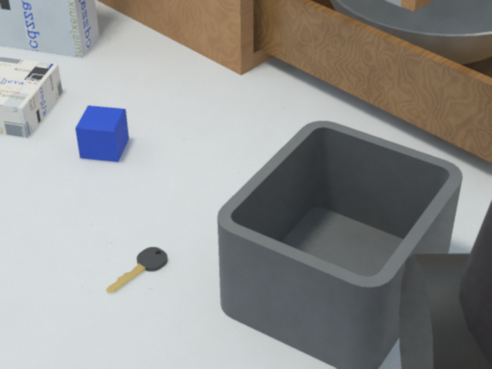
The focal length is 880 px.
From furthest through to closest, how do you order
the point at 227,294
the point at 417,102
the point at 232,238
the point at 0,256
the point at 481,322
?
the point at 417,102
the point at 0,256
the point at 227,294
the point at 232,238
the point at 481,322

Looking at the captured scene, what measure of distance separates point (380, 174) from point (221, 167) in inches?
5.48

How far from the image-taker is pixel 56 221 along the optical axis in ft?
2.028

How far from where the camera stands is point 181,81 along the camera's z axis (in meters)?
0.759

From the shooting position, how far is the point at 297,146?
564mm

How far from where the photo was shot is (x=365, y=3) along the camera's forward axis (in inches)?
31.36

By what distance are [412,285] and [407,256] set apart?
10.3cm

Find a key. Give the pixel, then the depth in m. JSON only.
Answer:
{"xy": [144, 262], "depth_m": 0.580}

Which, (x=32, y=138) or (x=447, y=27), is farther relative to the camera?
(x=447, y=27)

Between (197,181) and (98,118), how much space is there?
90mm

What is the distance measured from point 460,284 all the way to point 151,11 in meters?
0.536

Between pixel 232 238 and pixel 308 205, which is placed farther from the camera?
pixel 308 205

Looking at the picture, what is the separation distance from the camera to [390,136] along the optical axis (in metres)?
0.694

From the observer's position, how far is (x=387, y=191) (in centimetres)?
58.1

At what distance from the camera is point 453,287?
0.352 meters

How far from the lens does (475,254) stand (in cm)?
32.3

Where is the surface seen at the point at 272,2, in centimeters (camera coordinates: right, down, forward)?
(2.2, -15.1, 73.2)

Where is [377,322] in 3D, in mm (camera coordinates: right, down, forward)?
(72, 76, 485)
